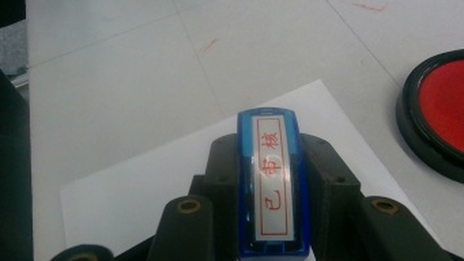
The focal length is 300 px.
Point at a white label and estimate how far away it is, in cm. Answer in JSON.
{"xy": [272, 181], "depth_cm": 8.6}
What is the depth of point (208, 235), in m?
0.061
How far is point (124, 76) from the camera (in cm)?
18.3
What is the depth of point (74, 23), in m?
0.212
